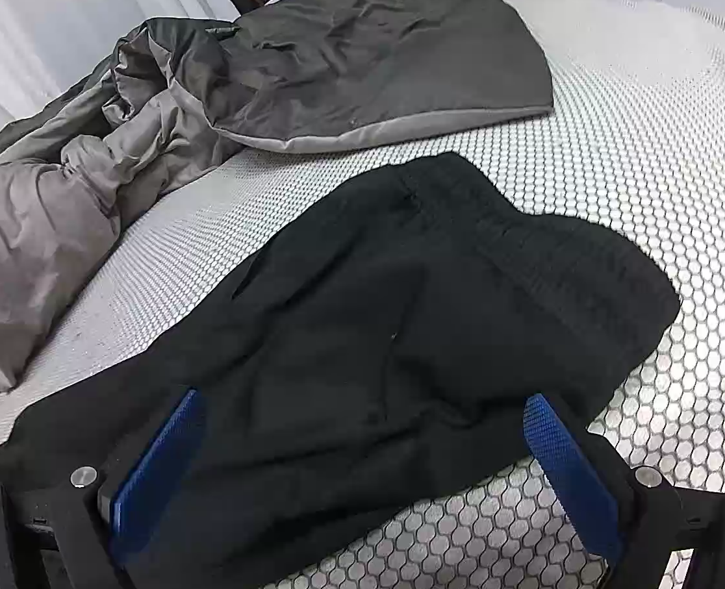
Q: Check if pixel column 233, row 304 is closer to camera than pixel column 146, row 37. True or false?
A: True
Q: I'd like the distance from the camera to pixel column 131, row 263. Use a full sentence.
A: Pixel column 131, row 263 appears at a camera distance of 58.5 cm.
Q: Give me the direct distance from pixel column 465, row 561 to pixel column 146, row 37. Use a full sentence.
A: The distance from pixel column 465, row 561 to pixel column 146, row 37 is 86.0 cm.
